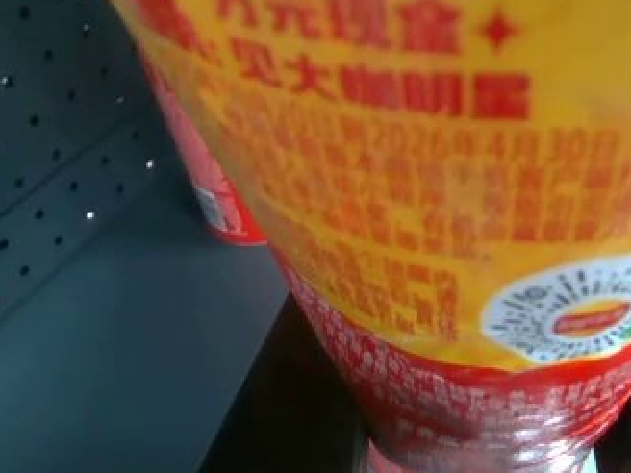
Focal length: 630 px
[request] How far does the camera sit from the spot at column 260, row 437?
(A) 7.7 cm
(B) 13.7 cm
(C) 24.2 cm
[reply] A
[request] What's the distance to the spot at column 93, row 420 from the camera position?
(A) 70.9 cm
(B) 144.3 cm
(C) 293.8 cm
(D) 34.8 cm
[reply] D
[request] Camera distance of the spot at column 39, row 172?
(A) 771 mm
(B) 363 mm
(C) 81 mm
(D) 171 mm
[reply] B
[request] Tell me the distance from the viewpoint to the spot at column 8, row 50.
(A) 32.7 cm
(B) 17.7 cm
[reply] A
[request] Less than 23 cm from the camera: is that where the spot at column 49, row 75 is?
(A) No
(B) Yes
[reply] A
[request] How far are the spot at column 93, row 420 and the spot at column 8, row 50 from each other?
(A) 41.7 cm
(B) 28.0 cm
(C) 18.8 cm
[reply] C
